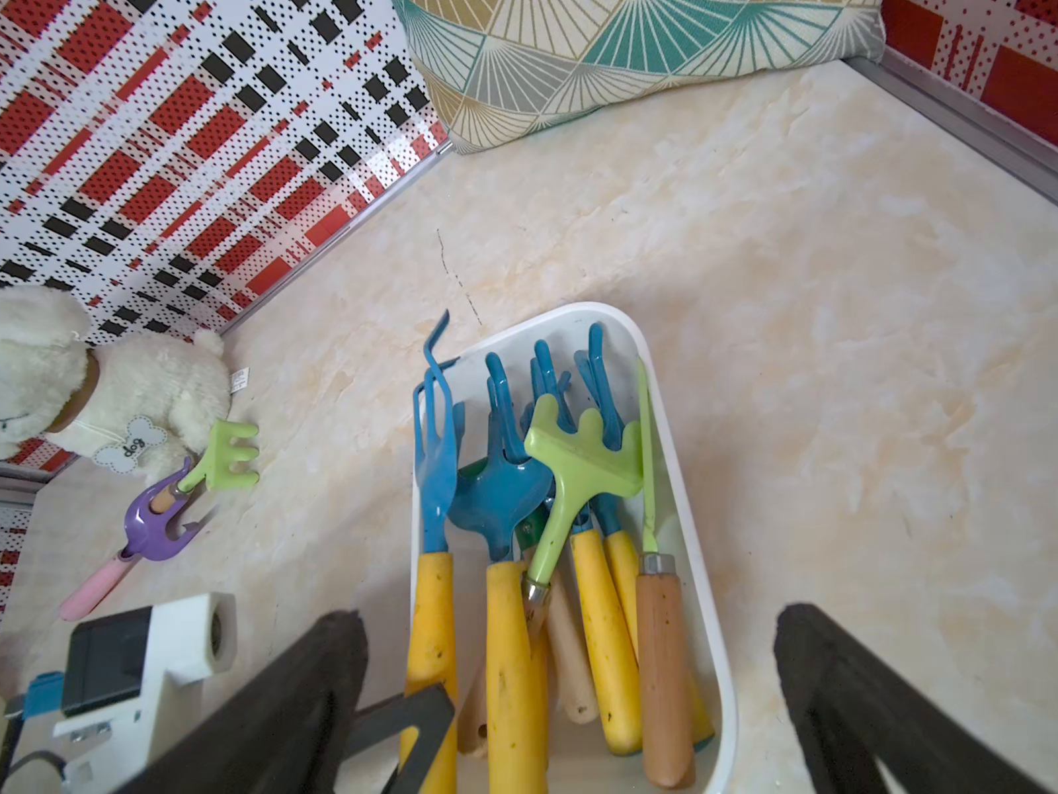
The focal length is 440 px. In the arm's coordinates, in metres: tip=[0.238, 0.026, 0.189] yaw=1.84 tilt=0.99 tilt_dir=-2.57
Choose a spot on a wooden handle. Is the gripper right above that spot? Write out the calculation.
Wooden handle: pixel (664, 657)
Spot straight below the gripper: (693, 636)
Offset right in the picture ≈ -0.013 m
Offset up in the picture ≈ -0.008 m
Picture right, in the arm's axes = (cos(yaw), sin(yaw)) = (cos(1.84), sin(1.84)) = (-0.266, 0.964)
Picture up, in the arm's axes = (-sin(yaw), cos(yaw)) = (-0.964, -0.266)
Move = offset right × picture right + offset up × picture up = -0.013 × (-0.266, 0.964) + (-0.008) × (-0.964, -0.266) = (0.011, -0.010) m
Goal = tip + move = (0.238, 0.026) + (0.011, -0.010) = (0.249, 0.016) m
Length of the move = √(0.011² + (-0.010)²) = 0.015 m
Lined up (within 0.02 m)? 0.015 < 0.02, so yes
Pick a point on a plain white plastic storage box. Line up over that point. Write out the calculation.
Plain white plastic storage box: pixel (581, 767)
Spot straight below the gripper: (693, 636)
Offset right in the picture ≈ -0.068 m
Offset up in the picture ≈ -0.058 m
Picture right, in the arm's axes = (cos(yaw), sin(yaw)) = (cos(1.84), sin(1.84)) = (-0.266, 0.964)
Picture up, in the arm's axes = (-sin(yaw), cos(yaw)) = (-0.964, -0.266)
Move = offset right × picture right + offset up × picture up = -0.068 × (-0.266, 0.964) + (-0.058) × (-0.964, -0.266) = (0.074, -0.050) m
Goal = tip + move = (0.238, 0.026) + (0.074, -0.050) = (0.312, -0.024) m
Length of the move = √(0.074² + (-0.050)²) = 0.089 m
Lined up before the move (within 0.02 m)? 0.089 ≥ 0.02, so no
